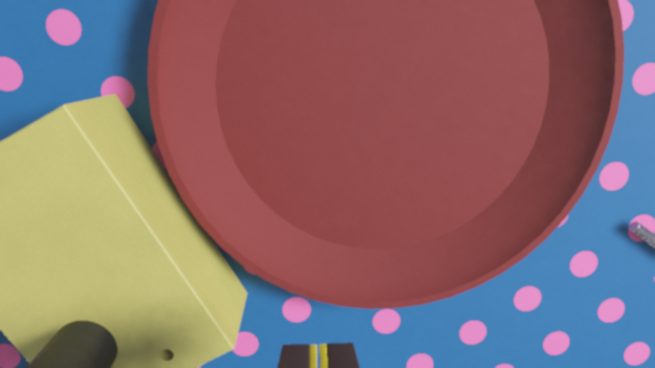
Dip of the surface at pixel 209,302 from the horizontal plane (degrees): 89°
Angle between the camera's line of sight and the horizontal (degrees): 74°
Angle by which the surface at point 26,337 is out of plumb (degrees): 90°
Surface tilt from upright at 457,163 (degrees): 90°
